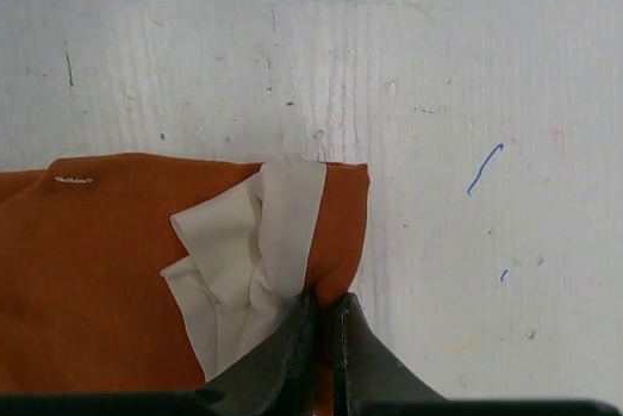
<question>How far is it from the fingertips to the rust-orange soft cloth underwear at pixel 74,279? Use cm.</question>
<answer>7.4 centimeters</answer>
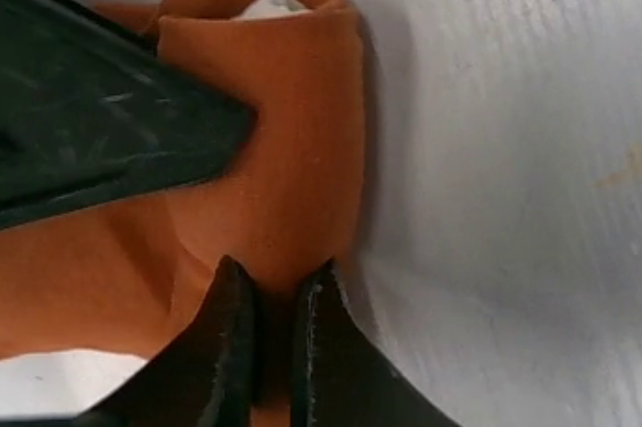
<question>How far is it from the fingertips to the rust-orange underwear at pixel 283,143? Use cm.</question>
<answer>3.1 centimeters</answer>
